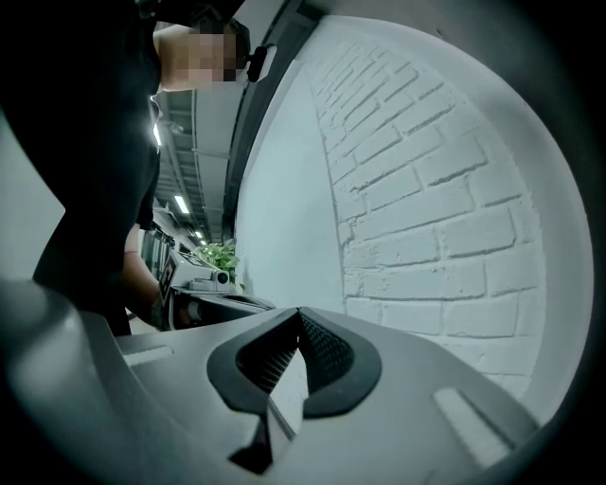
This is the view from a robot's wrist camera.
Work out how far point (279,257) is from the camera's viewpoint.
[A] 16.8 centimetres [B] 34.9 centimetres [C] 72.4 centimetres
[C] 72.4 centimetres
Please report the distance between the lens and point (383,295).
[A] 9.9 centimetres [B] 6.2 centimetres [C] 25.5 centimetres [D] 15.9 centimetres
[C] 25.5 centimetres
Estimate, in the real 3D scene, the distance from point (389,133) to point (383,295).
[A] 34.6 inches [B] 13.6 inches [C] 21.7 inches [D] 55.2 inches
[B] 13.6 inches
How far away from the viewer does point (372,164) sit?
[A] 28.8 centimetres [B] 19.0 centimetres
[A] 28.8 centimetres
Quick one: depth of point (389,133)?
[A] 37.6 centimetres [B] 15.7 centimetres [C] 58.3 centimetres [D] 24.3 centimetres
[D] 24.3 centimetres
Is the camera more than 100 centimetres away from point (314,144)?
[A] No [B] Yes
[A] No
